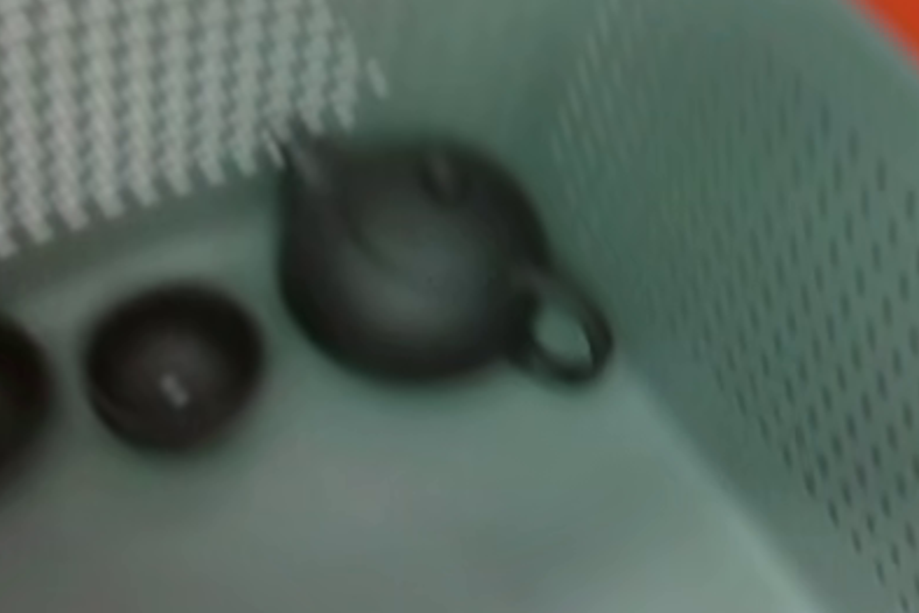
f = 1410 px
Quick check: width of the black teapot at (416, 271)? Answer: 3.0 in
